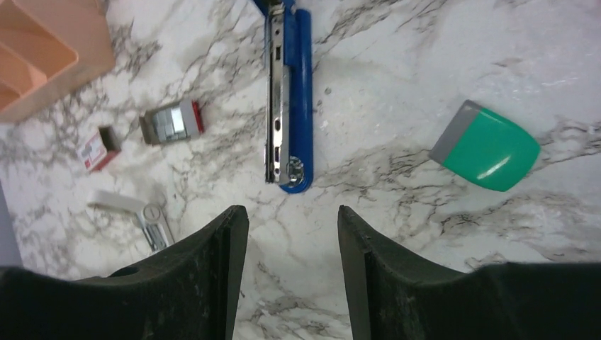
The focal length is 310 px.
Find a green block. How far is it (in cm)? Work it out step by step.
Pixel: (493, 150)
Opposite edges: (448, 126), (527, 173)
Apparent size = √((527 - 448)² + (173 - 126)²) = 92 px
Real size ≈ 5.2 cm
Distance from the camera = focal length × real size / apparent size = 310 × 5.2 / 92 = 17.5 cm
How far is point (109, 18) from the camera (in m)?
0.372
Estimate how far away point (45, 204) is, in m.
0.531
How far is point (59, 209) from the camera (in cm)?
50.9
